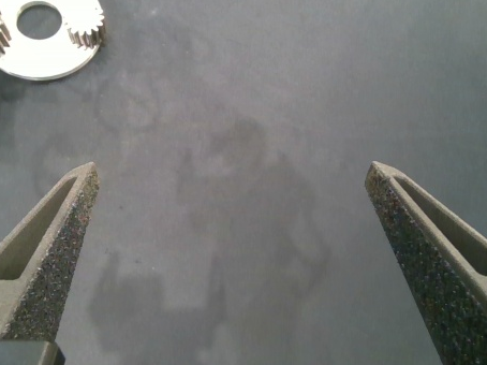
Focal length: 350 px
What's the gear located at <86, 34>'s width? 39 millimeters.
